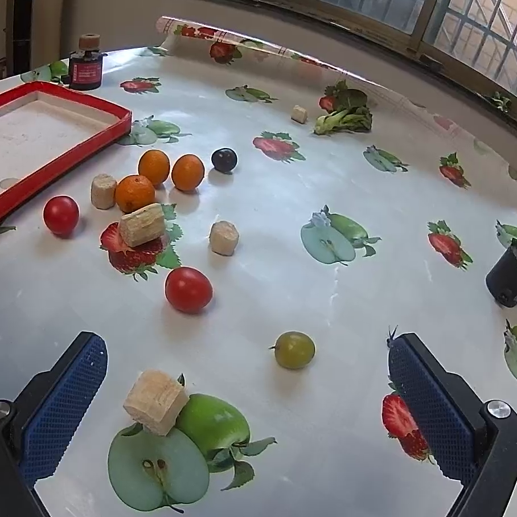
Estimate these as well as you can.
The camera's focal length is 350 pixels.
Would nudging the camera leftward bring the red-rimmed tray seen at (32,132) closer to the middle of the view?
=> yes
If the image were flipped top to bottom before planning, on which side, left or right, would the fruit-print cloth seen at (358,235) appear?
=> right
